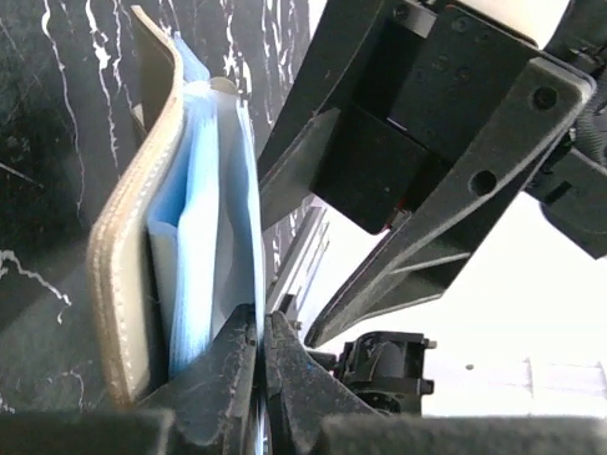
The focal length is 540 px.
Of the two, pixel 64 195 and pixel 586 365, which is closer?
pixel 64 195

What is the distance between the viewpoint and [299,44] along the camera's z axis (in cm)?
56.0

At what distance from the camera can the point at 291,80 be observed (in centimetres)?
53.3

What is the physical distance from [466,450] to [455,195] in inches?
6.58

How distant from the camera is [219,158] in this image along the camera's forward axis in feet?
0.417

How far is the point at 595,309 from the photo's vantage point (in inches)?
28.02

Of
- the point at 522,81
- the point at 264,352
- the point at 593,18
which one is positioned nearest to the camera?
the point at 264,352

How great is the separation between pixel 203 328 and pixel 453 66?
151 mm

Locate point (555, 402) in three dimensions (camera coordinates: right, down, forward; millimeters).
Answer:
(196, 137, 425)

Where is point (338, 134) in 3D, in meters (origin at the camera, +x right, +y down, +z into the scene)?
(0.015, -0.040, 0.237)

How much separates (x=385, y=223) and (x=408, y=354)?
261mm

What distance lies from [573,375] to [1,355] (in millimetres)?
417

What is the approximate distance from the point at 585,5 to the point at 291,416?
0.793 feet

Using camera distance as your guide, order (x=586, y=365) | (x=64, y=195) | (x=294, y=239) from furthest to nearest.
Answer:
(x=294, y=239), (x=586, y=365), (x=64, y=195)

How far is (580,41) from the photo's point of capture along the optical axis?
250mm

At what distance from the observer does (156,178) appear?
0.105 meters

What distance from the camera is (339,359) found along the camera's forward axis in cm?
51.1

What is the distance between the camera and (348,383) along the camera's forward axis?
0.459 m

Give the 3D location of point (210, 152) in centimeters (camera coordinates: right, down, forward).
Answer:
(-2.1, -1.6, 11.8)

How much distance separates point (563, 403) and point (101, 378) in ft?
1.159

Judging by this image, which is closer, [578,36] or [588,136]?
[578,36]

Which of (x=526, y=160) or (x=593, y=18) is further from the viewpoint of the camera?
(x=593, y=18)

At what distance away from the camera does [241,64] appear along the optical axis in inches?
15.69
